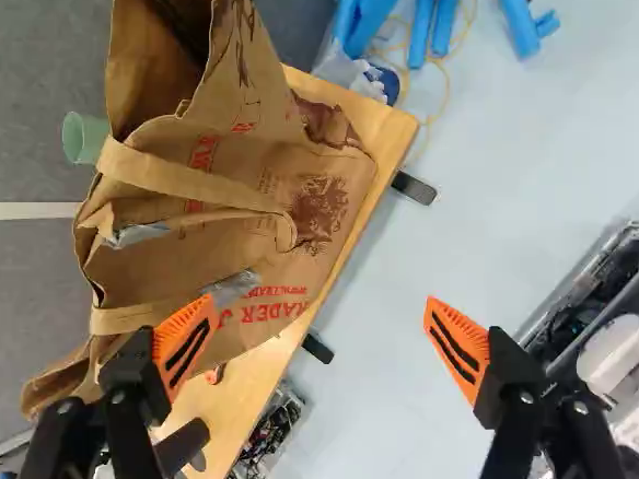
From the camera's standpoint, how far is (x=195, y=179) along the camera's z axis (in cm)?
17.3

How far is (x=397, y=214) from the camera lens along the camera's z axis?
1.069 meters

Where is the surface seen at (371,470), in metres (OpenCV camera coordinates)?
(0.253, 1.132, 1.221)

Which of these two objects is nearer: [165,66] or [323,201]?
[165,66]

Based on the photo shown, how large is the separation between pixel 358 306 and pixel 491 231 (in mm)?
611

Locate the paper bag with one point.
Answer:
(263, 140)

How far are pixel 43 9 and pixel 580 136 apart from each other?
1340mm

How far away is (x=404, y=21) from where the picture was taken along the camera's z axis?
98.5 centimetres

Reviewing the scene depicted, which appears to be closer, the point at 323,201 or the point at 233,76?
the point at 233,76

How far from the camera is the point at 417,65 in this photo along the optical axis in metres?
0.956

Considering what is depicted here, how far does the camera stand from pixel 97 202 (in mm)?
154

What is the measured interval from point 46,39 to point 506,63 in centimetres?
120.9

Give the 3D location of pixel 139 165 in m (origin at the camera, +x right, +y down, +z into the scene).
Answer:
(-0.100, -0.041, 0.145)

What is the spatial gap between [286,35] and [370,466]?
6.094 feet

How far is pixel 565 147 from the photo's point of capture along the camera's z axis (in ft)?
2.656

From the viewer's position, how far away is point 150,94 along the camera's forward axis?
0.498ft

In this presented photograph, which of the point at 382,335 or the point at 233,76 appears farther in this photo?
the point at 382,335

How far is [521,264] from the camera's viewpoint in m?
0.888
